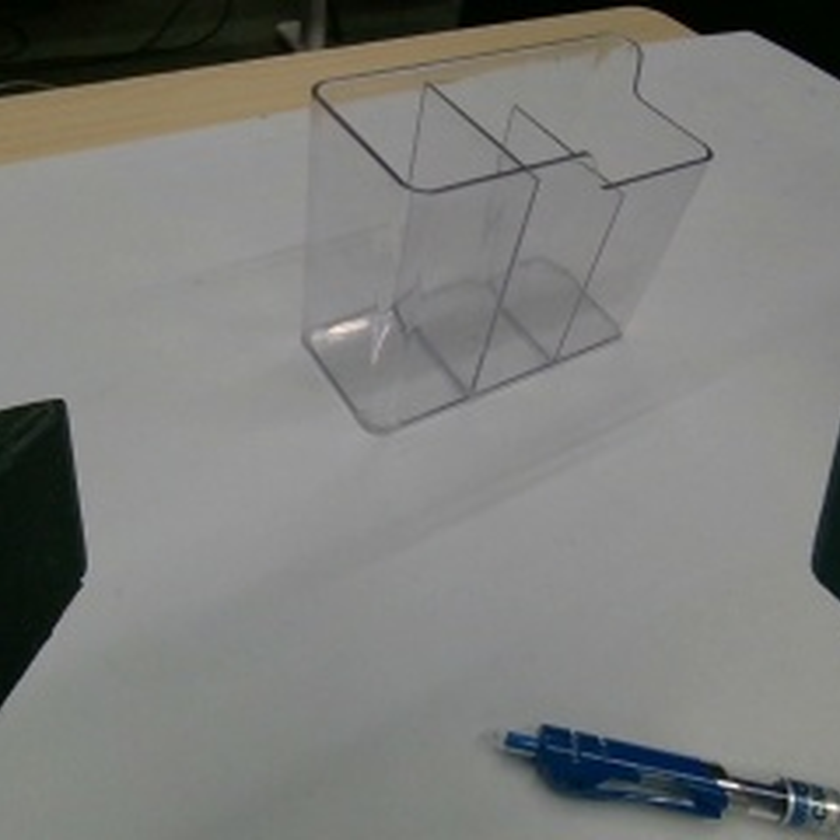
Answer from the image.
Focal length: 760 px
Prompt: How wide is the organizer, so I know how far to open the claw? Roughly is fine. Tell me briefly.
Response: Around 137 mm, I'd say.

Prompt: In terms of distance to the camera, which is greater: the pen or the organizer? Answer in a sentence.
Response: That's the organizer.

